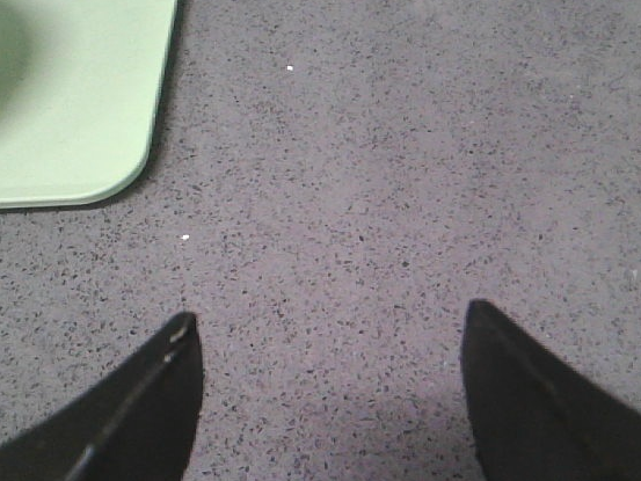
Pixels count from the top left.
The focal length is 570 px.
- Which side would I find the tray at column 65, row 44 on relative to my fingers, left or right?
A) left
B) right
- A
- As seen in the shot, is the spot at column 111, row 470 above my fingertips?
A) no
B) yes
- A
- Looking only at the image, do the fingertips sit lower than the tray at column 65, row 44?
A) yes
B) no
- A
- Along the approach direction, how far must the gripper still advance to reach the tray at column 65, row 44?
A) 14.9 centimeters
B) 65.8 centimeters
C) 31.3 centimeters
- C
